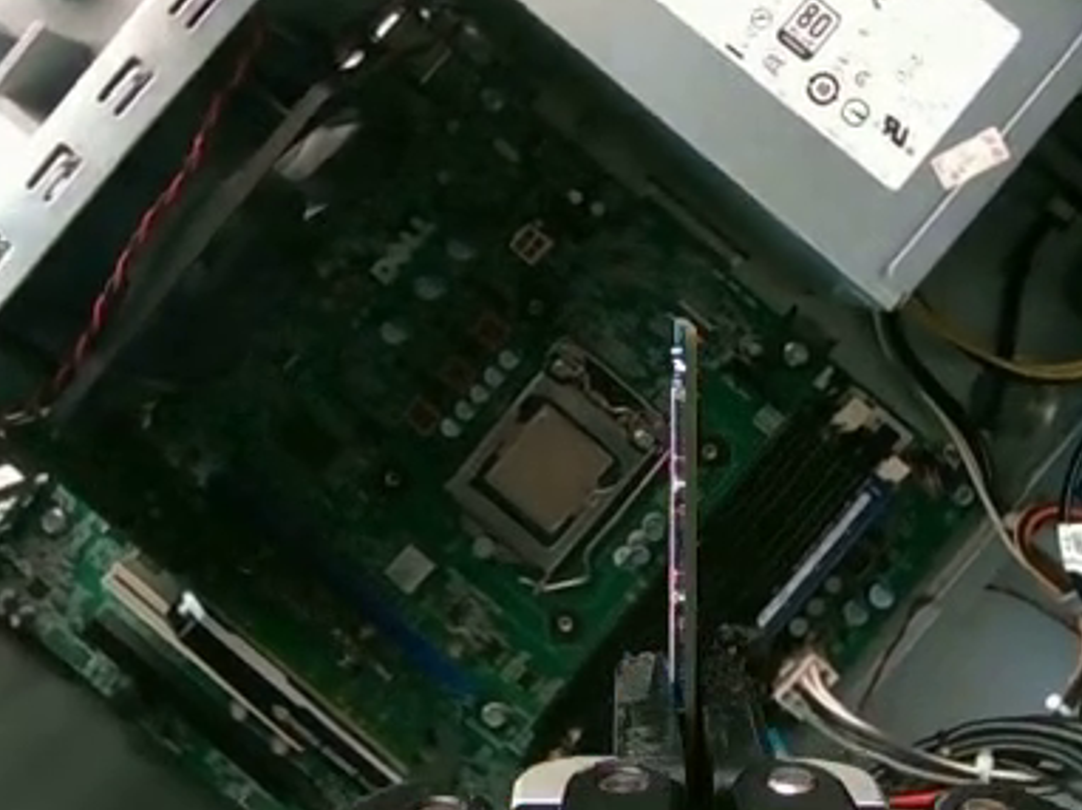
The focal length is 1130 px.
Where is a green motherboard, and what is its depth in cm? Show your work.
Position in the image: (349, 562)
Edges: (224, 791), (721, 252)
Span in the image = √((721 − 224)² + (791 − 252)²) = 733 px
Actual span ≈ 24.6 cm
Distance from the camera = focal length × actual span ÷ span in the image = 1130 × 24.6 ÷ 733 = 37.9 cm
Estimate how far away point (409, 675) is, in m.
0.35
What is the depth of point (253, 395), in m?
0.38
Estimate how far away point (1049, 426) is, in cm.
38.1
